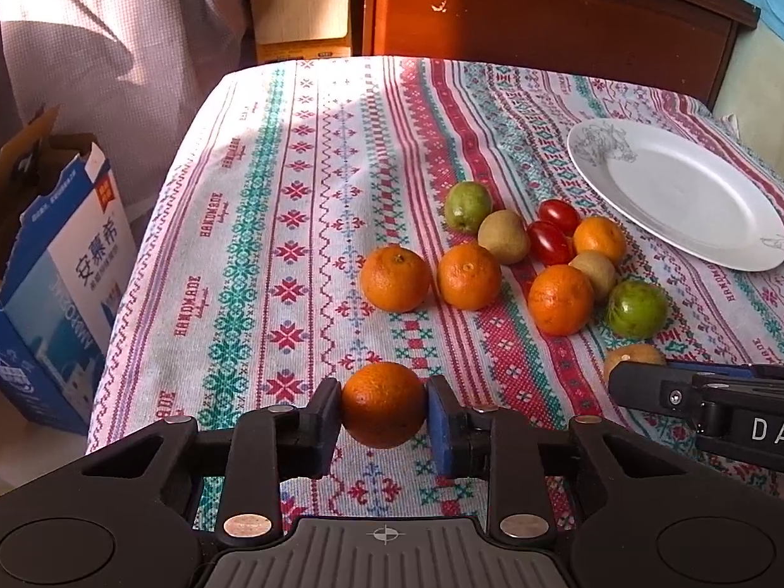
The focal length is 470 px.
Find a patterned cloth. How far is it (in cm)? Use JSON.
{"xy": [303, 167], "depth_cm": 30.5}
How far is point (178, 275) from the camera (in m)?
0.23
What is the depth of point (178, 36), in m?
0.45
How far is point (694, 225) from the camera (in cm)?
28.9
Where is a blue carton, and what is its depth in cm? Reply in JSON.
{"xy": [30, 258], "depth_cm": 34.3}
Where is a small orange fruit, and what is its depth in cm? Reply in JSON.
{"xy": [468, 270], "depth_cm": 21.4}
